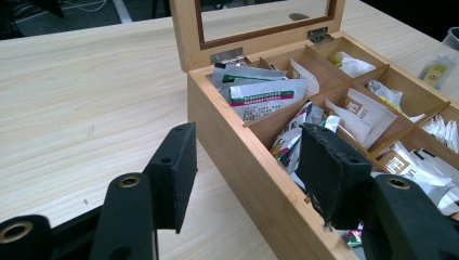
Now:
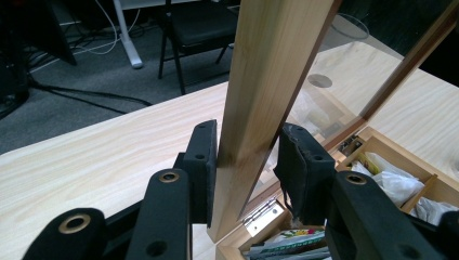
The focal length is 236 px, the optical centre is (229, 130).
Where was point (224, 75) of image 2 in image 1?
hidden
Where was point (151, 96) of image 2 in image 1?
hidden
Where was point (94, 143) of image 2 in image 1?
[77, 41]
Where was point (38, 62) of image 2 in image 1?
[23, 13]
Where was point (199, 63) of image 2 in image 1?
hidden
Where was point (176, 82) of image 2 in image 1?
hidden
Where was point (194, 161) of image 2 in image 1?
on the gripper
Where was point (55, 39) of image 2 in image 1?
out of view
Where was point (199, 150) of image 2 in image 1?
on the gripper
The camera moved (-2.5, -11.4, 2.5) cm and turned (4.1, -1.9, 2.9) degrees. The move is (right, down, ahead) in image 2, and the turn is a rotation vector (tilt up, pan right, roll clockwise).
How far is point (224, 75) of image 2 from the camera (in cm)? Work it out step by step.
Same point in image 1: hidden, so can't triangulate
Depth by eye ~ 157.3 cm
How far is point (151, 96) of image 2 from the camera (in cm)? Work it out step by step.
Same point in image 1: hidden, so can't triangulate
Depth by eye ~ 140.3 cm
